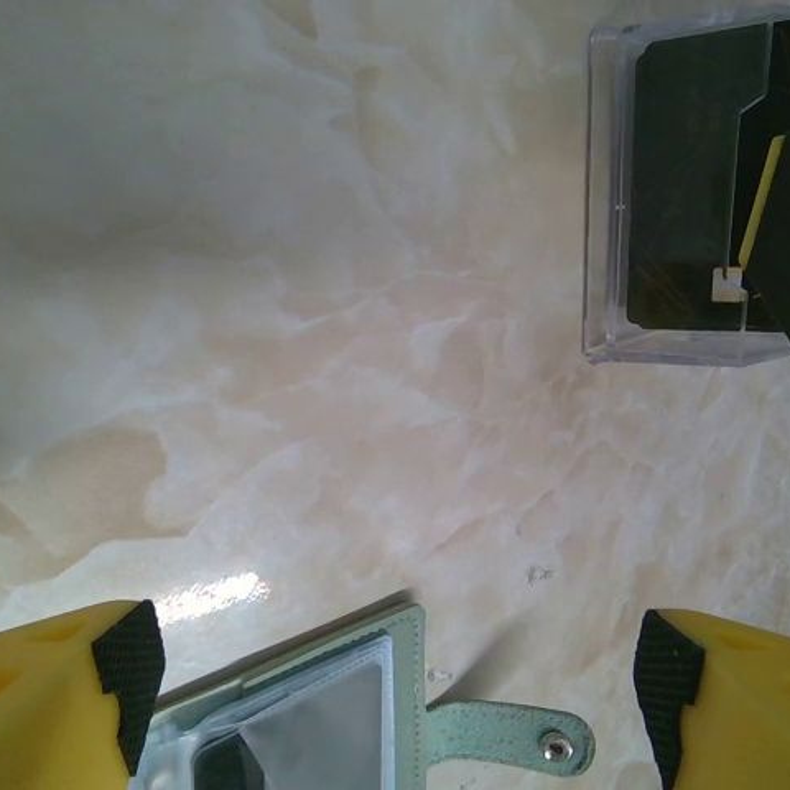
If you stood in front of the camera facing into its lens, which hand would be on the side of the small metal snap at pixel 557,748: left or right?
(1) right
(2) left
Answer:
2
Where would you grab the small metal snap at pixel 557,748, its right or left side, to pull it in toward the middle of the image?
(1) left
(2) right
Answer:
1
